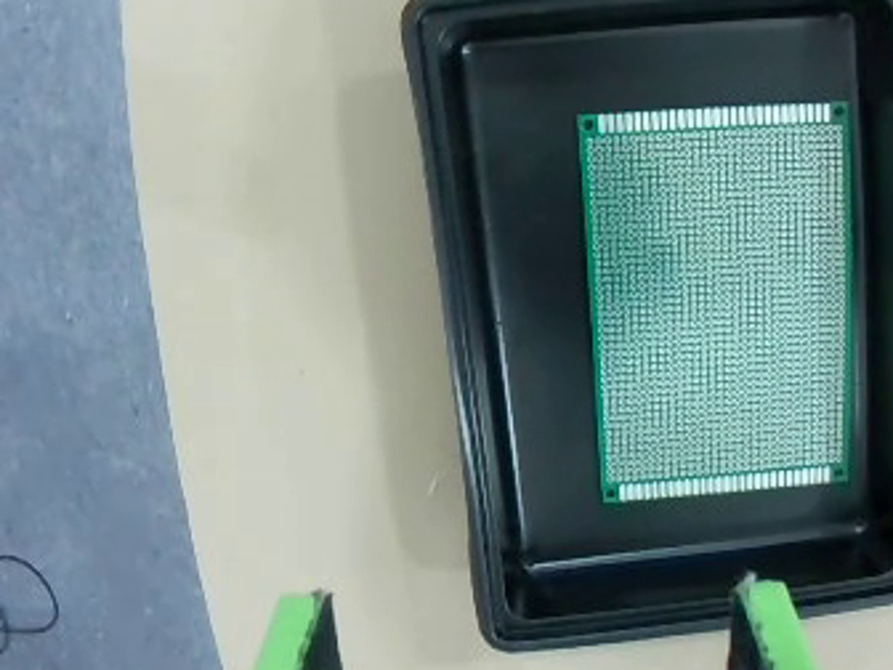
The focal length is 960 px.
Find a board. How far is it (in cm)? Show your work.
Location: (718, 304)
Opposite edges: (712, 107), (736, 494)
Size in pixels = √((736 − 712)² + (494 − 107)²) = 388 px
Actual size ≈ 12.0 cm
Distance from the camera = focal length × actual size / size in pixels = 960 × 12.0 / 388 = 29.7 cm
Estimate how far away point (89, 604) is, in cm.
128.5
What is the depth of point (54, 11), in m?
1.060
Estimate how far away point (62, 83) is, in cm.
108.5
